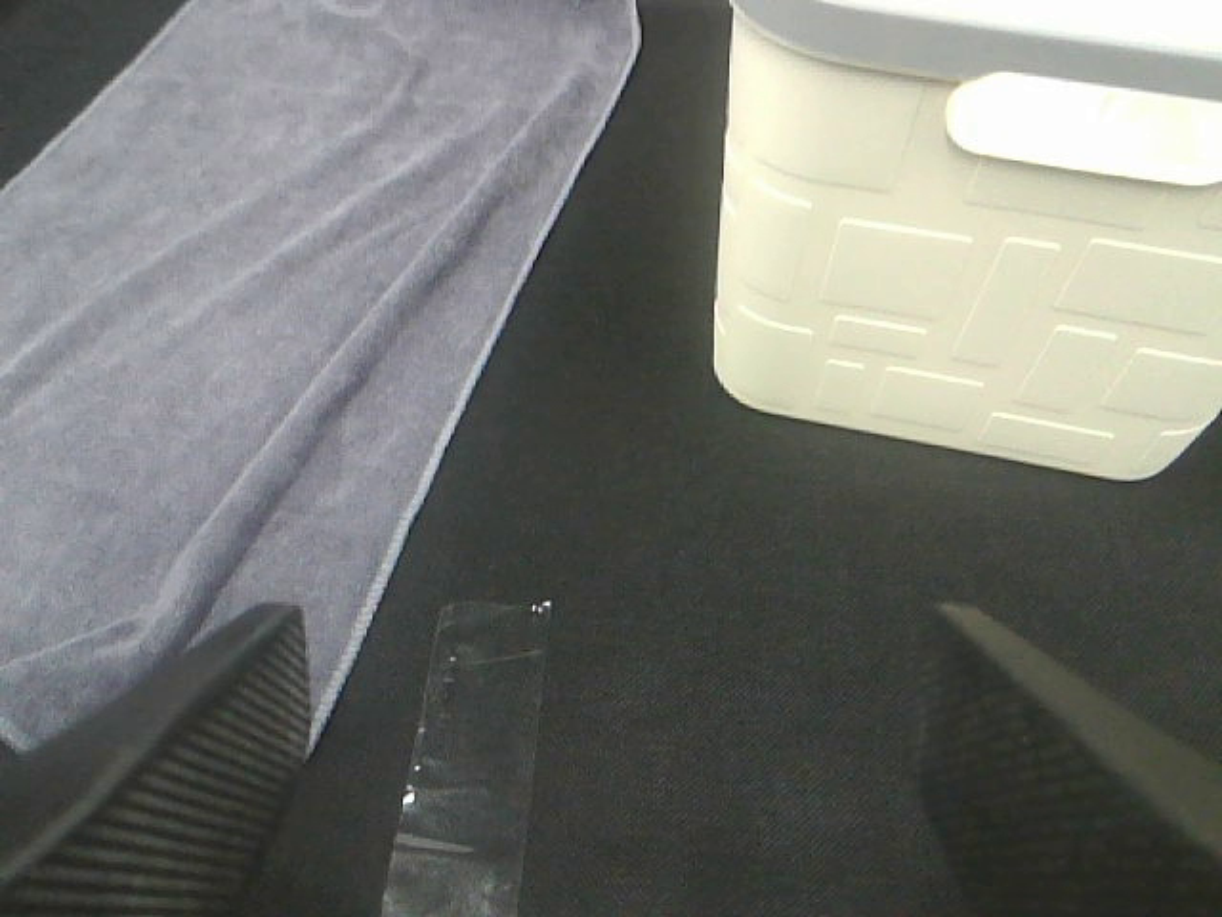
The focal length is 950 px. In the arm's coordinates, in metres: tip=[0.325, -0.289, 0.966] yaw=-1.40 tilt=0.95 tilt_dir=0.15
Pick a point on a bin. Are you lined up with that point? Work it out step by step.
Bin: at (969, 258)
Spot straight below the gripper: (571, 913)
Error right in the picture ≈ 0.139 m
Error up in the picture ≈ 0.201 m
Picture right, in the arm's axes = (cos(yaw), sin(yaw)) = (cos(-1.40), sin(-1.40)) = (0.170, -0.985)
Picture up, in the arm's axes = (-sin(yaw), cos(yaw)) = (0.985, 0.170)
Move = error right × picture right + error up × picture up = 0.139 × (0.170, -0.985) + 0.201 × (0.985, 0.170) = (0.222, -0.103) m
Goal = tip + move = (0.325, -0.289) + (0.222, -0.103) = (0.547, -0.392) m
Distance to move = √(0.222² + (-0.103)²) = 0.245 m
Lined up (within 0.02 m)? 0.245 ≥ 0.02, so no
